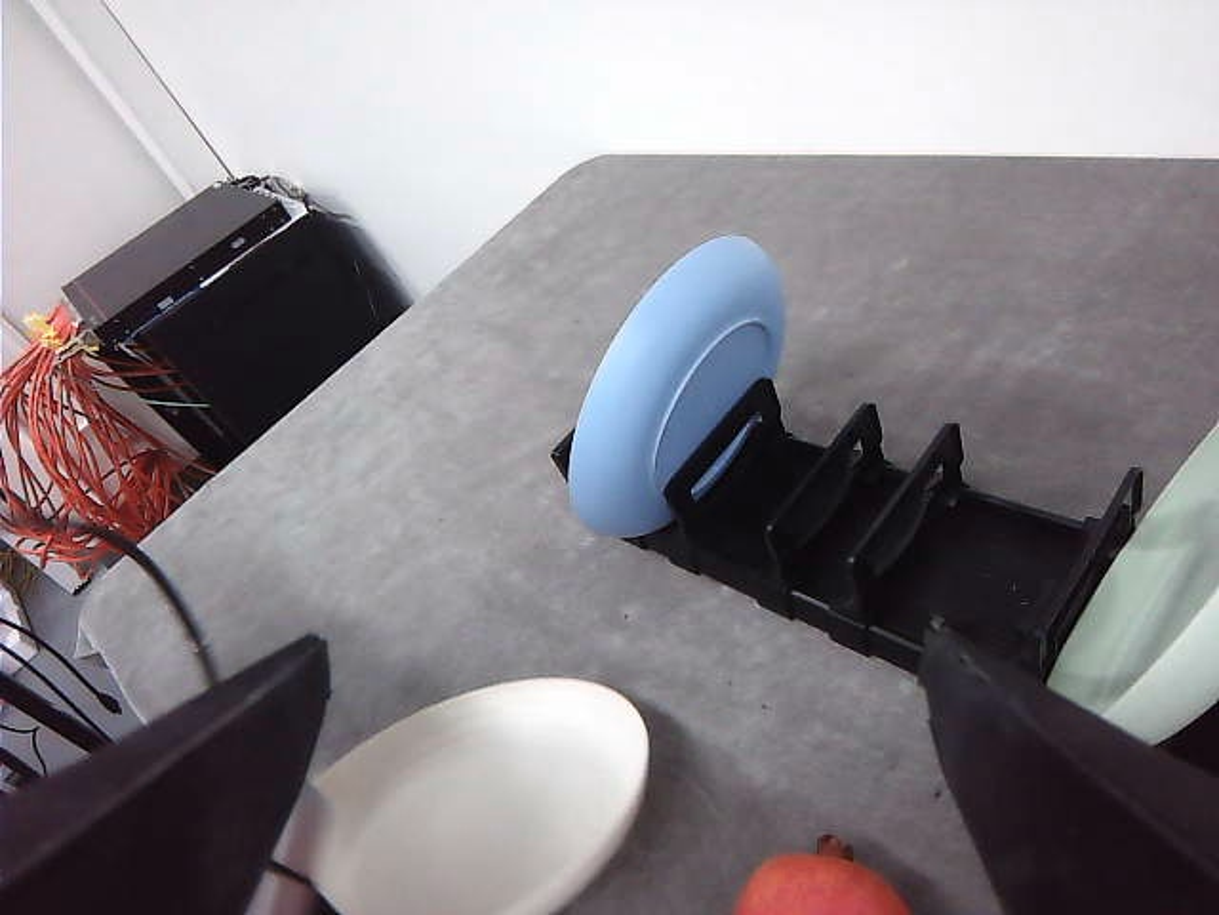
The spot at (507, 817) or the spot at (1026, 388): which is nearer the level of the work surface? spot at (1026, 388)
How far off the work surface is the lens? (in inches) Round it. 17
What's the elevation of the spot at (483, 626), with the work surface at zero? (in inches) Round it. 0
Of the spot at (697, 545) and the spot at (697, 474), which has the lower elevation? spot at (697, 545)
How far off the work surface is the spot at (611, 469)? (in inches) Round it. 5
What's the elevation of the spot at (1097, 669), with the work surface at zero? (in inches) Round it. 1
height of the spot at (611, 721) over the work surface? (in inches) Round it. 1
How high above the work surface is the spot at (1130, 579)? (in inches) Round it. 1
